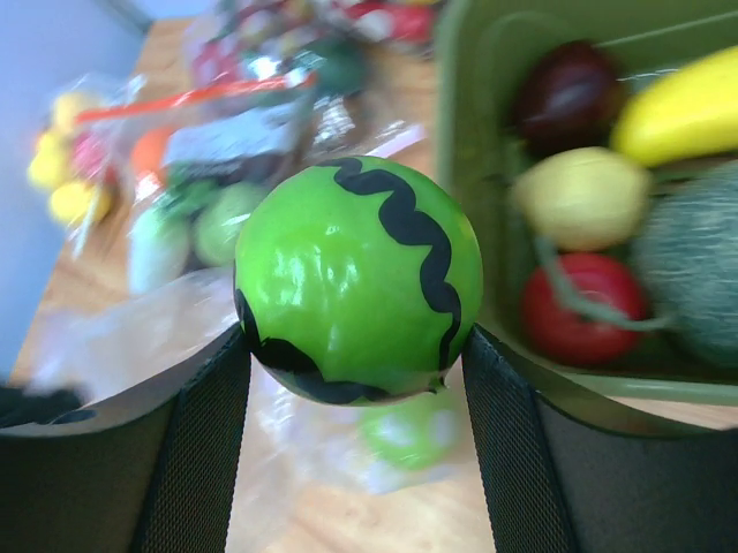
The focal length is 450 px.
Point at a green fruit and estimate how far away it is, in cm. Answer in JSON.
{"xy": [360, 259], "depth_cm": 11.2}
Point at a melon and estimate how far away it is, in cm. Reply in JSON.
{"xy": [685, 250], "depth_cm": 22.8}
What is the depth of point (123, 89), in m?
0.638
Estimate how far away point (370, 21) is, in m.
0.414
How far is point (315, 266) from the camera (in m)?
0.112
